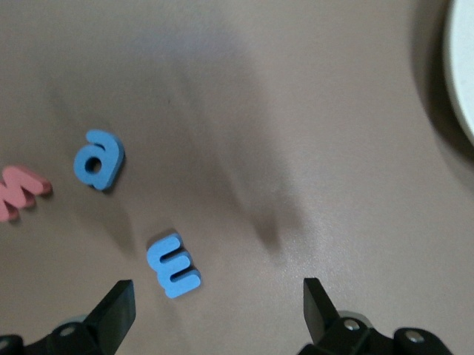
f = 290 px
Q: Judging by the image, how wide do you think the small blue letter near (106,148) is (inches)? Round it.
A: I'd say 1 inch.
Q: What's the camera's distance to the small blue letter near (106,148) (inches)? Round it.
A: 7 inches or so.
